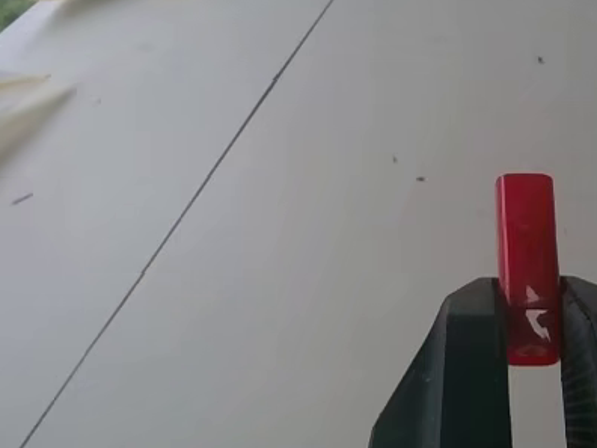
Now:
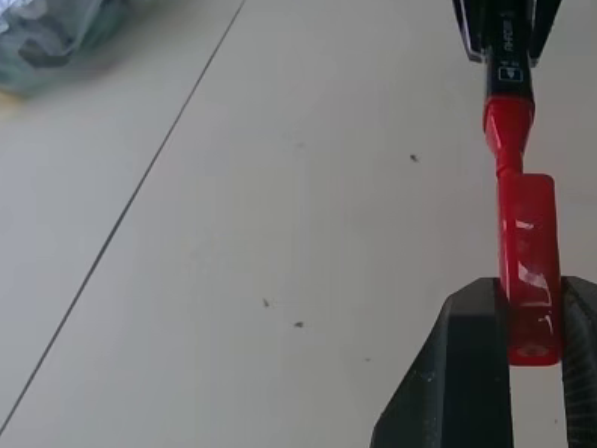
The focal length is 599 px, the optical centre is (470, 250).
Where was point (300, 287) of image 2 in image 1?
[422, 151]
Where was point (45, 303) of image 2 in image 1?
[207, 140]
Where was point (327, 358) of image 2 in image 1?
[438, 208]
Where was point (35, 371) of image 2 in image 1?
[196, 190]
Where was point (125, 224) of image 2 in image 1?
[277, 85]
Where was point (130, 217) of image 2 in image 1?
[281, 80]
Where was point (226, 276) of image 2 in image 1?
[359, 136]
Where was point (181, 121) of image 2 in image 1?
[331, 6]
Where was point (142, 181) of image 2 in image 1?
[293, 52]
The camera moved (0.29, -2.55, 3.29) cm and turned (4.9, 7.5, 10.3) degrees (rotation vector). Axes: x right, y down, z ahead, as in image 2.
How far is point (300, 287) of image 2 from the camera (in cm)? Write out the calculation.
Same point in image 1: (422, 151)
Lens distortion: small
Without the rotation = (422, 151) rotated by (-4.9, -7.5, -10.3) degrees = (330, 219)
Parallax in y = 219 - 287 = -68 px
Pixels from centre = 219 - 250 = -31 px
Depth = (focal length * move down - pixels from centre * move ahead) / parallax = (599 * (-2.55) - (-31) * 3.29) / (-68) = (-1527.45 - (-101.99)) / (-68) = -1425.46 / (-68) = 21.0 cm
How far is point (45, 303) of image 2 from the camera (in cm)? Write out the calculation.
Same point in image 1: (207, 140)
Lens distortion: too large to triangulate
Depth by eye ≈ 24.8 cm
